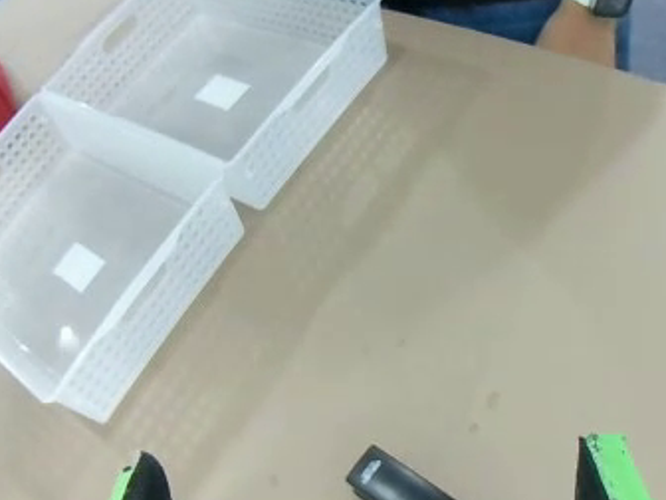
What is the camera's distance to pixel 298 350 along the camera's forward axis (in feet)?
1.675

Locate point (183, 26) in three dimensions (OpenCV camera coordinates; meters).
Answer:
(-0.172, -0.248, 0.771)

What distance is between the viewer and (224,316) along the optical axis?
1.794ft

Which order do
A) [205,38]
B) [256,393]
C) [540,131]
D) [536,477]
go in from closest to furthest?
[536,477] < [256,393] < [540,131] < [205,38]

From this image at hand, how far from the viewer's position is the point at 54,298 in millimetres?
611

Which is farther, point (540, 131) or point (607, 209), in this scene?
point (540, 131)

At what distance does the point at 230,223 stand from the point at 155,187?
0.117m

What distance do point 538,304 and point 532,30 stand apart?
1.264ft

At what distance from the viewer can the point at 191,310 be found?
560 millimetres

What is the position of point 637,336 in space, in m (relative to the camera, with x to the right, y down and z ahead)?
(0.198, 0.056, 0.437)

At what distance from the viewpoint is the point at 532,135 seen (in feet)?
1.815

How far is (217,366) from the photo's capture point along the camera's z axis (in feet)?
1.720

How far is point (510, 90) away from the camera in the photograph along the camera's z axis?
587mm

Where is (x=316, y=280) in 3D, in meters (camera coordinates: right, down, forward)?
(-0.013, 0.023, 0.539)

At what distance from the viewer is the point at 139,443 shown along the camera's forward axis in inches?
20.01

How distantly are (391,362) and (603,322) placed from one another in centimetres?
14.6

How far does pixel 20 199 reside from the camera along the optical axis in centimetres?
69.0

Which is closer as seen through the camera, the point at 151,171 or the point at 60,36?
the point at 151,171

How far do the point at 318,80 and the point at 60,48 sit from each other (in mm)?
464

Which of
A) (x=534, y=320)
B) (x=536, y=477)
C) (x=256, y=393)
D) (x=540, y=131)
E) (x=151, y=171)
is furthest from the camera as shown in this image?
(x=151, y=171)

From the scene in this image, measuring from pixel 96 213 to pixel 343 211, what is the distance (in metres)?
0.247

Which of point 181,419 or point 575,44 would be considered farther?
point 575,44

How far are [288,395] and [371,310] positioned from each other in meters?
0.085
